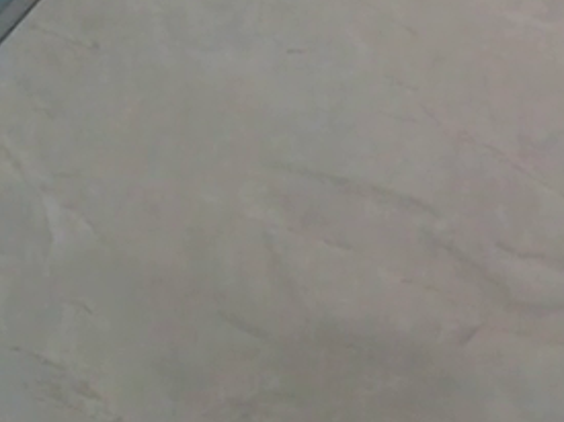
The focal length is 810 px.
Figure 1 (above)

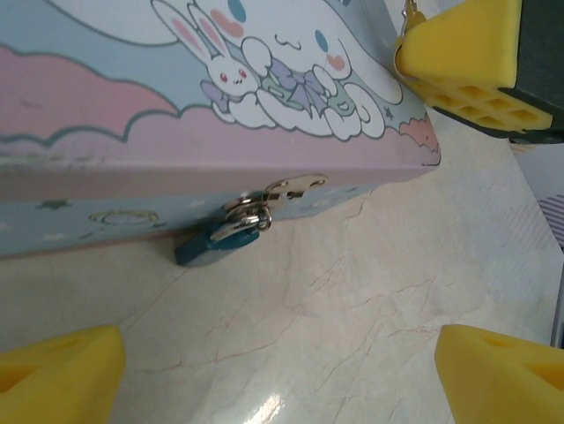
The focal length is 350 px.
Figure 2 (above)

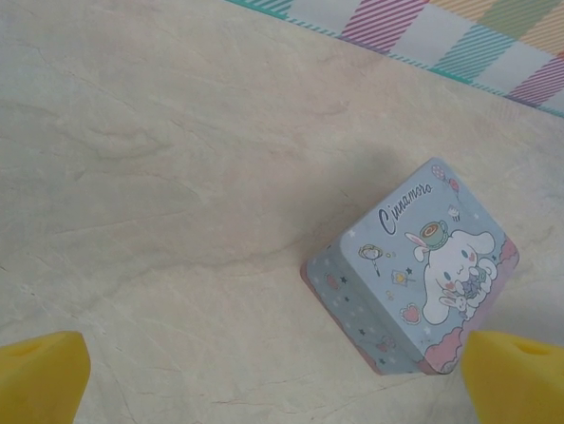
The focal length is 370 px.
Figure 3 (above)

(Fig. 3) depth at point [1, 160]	0.284 m
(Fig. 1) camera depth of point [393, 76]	0.405 m
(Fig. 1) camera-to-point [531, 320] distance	0.314 m
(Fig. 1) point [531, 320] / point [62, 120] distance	0.230 m
